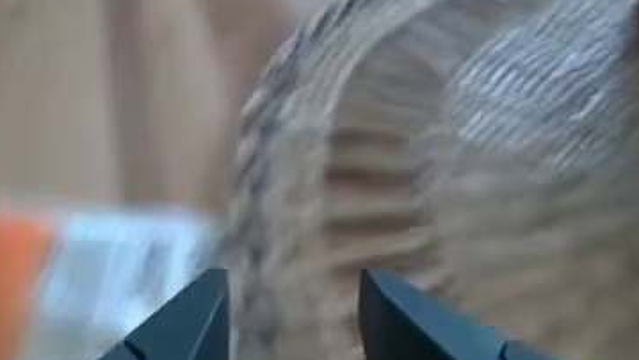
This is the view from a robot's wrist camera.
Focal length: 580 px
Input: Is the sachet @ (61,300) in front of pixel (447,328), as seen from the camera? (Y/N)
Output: N
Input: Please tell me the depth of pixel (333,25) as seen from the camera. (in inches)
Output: 10 inches
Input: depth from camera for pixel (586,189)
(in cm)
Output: 21 centimetres
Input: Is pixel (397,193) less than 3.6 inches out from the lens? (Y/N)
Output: N
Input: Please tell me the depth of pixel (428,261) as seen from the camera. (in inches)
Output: 7 inches
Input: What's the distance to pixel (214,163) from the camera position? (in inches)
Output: 8 inches
